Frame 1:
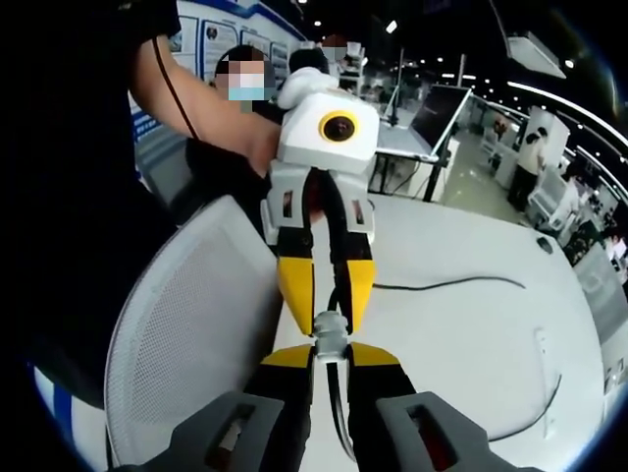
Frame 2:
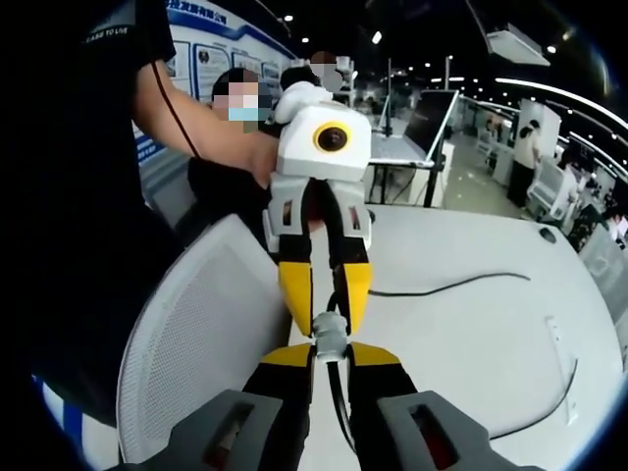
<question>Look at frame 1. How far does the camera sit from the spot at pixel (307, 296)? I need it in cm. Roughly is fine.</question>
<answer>12 centimetres</answer>
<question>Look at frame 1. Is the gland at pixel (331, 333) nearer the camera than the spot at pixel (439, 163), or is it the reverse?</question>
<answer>the gland at pixel (331, 333)</answer>
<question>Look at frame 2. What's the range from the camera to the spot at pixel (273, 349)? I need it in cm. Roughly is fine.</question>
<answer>31 centimetres</answer>
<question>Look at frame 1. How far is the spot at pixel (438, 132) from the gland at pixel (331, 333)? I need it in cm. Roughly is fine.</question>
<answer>60 centimetres</answer>
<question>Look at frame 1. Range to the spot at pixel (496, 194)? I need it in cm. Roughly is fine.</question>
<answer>242 centimetres</answer>
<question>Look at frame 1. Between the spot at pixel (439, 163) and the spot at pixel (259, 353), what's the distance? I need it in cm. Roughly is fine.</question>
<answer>72 centimetres</answer>
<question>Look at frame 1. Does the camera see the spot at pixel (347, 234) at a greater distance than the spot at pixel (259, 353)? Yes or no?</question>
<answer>no</answer>
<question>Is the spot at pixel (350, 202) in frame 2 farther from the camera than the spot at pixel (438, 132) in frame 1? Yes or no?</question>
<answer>no</answer>
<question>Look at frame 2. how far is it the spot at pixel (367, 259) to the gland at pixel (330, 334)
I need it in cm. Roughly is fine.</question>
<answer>6 centimetres</answer>
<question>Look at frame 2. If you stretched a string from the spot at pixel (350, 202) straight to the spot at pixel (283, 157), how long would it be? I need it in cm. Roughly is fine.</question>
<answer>7 centimetres</answer>
